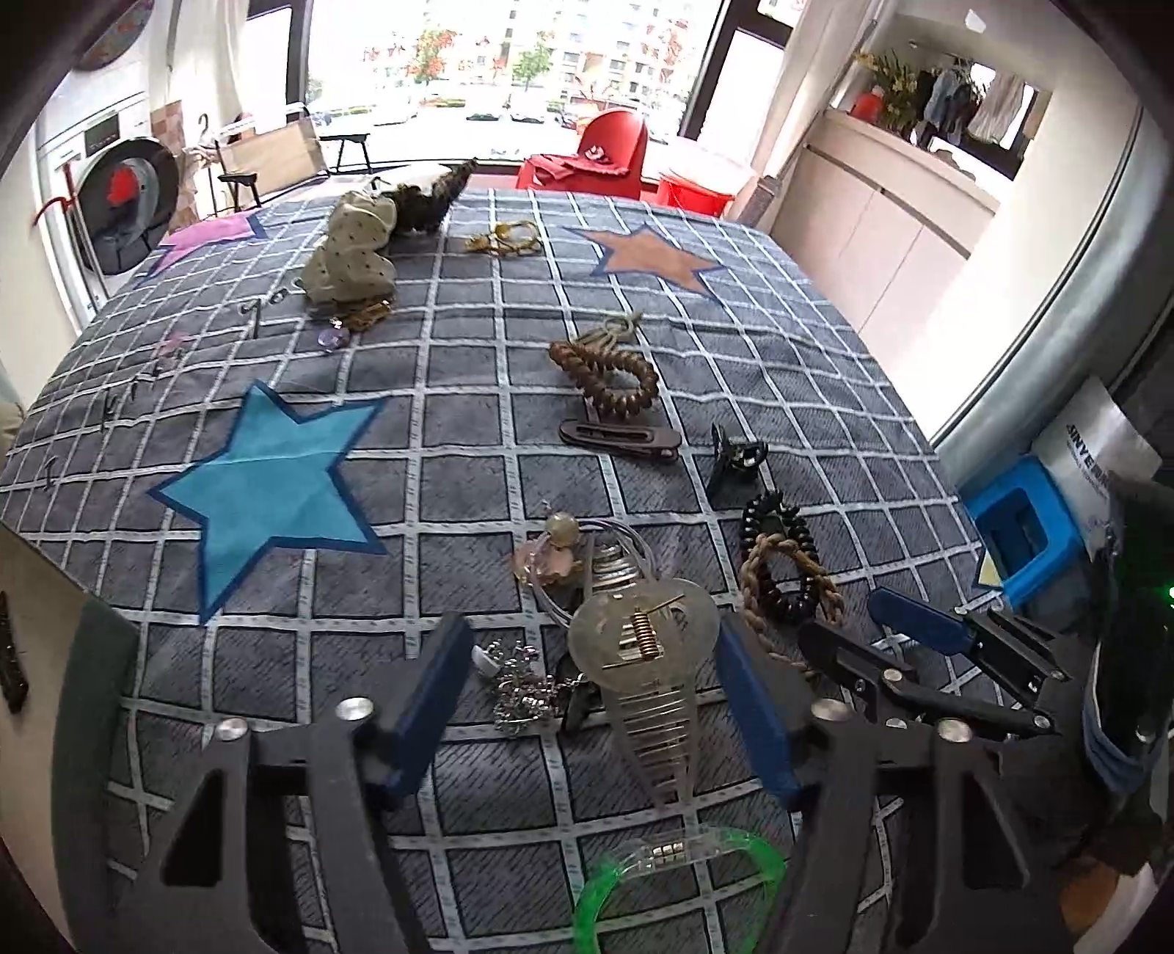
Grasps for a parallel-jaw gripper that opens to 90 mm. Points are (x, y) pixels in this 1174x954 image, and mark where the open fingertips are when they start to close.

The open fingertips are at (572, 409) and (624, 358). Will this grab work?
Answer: Yes

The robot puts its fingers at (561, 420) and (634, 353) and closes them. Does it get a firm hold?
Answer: Yes

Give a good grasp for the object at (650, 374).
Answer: [[545, 347], [666, 417]]

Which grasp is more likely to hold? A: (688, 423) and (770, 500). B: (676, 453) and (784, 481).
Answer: B

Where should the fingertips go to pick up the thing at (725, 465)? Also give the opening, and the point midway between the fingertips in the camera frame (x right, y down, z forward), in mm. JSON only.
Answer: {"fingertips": [[690, 448], [771, 471]], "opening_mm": 46, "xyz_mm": [70, -21, 219]}

